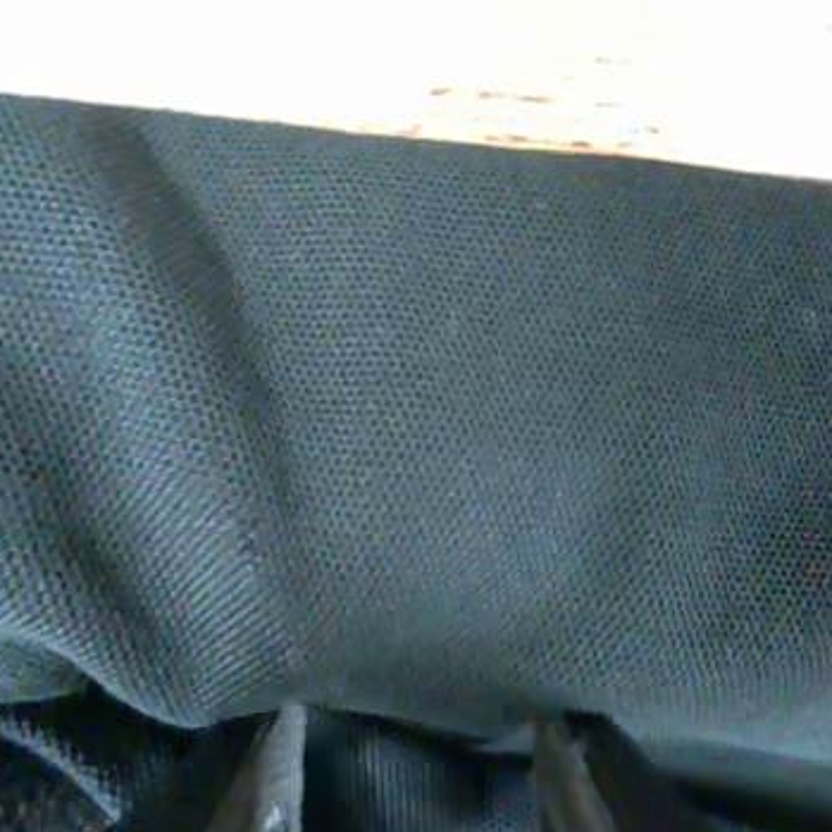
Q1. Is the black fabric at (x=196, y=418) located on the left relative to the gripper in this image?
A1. Yes.

